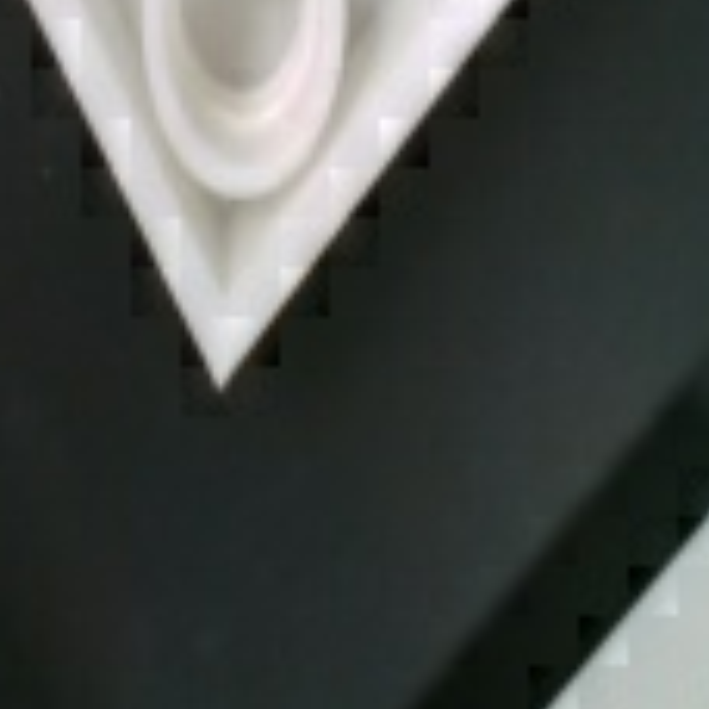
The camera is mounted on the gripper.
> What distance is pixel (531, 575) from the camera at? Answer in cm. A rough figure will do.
Around 21 cm
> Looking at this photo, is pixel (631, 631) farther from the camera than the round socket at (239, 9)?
Yes
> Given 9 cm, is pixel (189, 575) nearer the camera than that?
No
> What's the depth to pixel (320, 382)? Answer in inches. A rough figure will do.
Around 8 in
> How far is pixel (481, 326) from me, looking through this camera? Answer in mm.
Around 198 mm
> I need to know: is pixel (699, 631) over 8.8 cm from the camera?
Yes
